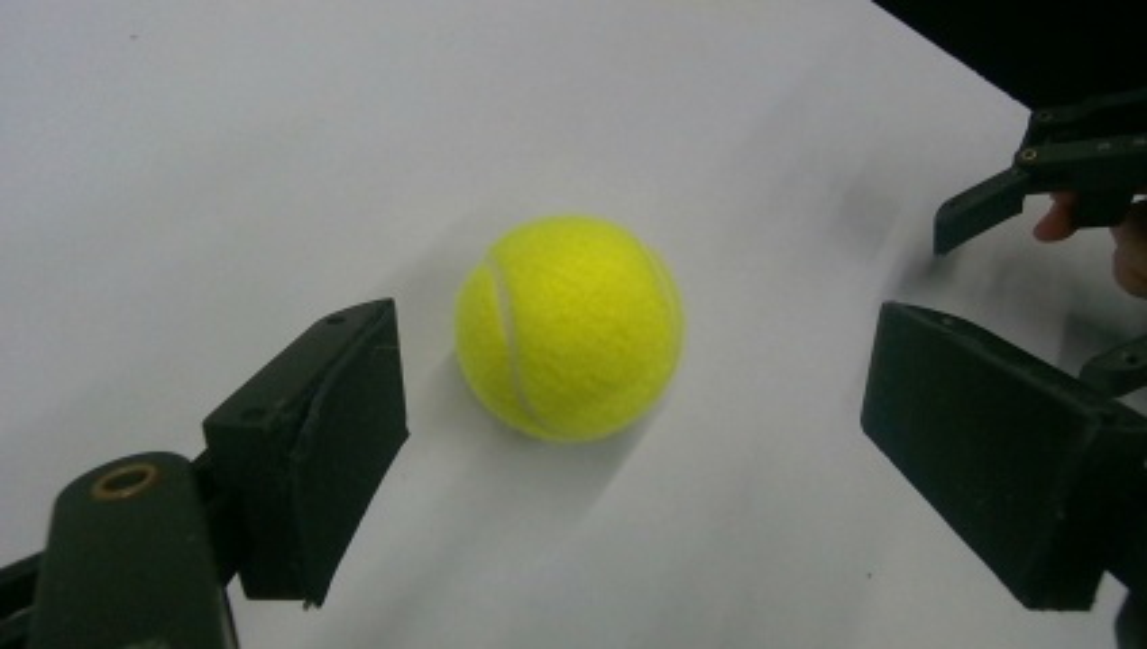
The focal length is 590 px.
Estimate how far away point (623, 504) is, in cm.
19.2
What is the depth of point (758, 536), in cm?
20.1
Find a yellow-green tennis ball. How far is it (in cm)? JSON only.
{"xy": [566, 317], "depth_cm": 14.5}
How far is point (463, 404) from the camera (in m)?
0.192
